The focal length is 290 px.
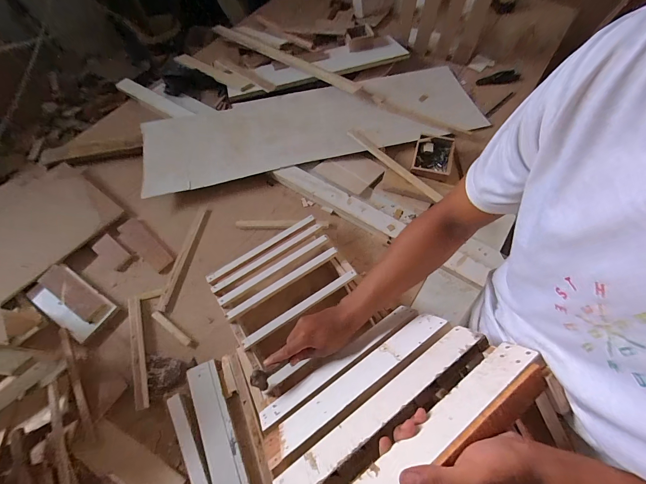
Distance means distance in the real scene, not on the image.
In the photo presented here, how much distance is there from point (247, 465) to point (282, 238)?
45.5cm

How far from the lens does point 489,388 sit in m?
0.324

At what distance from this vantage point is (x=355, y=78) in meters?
0.981

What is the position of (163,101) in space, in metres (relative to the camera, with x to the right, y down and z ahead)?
(-0.568, -0.503, 1.031)

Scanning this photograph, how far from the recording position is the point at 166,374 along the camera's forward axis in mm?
627

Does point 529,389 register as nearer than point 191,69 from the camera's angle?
Yes

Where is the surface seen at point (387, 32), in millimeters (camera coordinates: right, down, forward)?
(236, -766, 1055)

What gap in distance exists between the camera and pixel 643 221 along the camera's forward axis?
7.64 inches

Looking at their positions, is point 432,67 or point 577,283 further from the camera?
point 432,67

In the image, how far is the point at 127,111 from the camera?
1025 mm

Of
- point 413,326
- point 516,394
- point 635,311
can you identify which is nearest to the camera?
point 635,311

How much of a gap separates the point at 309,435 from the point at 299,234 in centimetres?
41.7

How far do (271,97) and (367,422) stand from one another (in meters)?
0.945

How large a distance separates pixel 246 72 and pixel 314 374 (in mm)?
1041

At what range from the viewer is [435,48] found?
1.030 m

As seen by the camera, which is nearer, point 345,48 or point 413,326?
point 413,326

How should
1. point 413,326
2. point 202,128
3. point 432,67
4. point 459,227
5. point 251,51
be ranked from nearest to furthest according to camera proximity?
point 459,227
point 413,326
point 202,128
point 432,67
point 251,51

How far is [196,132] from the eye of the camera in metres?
0.890

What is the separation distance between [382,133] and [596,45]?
67.1 centimetres

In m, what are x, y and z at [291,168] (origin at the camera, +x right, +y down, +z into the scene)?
(-0.091, -0.213, 0.834)

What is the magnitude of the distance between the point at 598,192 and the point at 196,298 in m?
0.740

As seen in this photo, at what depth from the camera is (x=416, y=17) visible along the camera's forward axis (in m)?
1.012

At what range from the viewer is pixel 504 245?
28.32 inches
